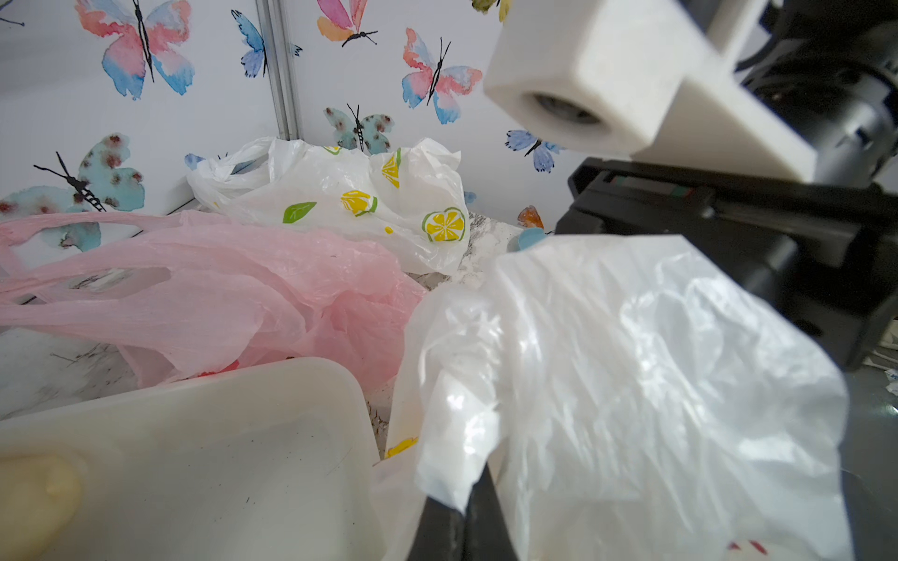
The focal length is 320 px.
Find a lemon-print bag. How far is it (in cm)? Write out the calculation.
Location: (391, 199)
Opposite edges: (204, 204), (465, 206)
Apparent size = √((465 − 204)² + (206 − 204)²) = 261 px
Physical size ≈ 36.4 cm
Distance = focal length × physical size ÷ apparent size = 320 × 36.4 ÷ 261 = 44.6 cm
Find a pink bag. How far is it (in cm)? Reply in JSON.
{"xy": [235, 295], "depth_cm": 23.6}
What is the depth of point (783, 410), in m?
0.065
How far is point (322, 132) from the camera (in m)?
0.693
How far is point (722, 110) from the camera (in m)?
0.061
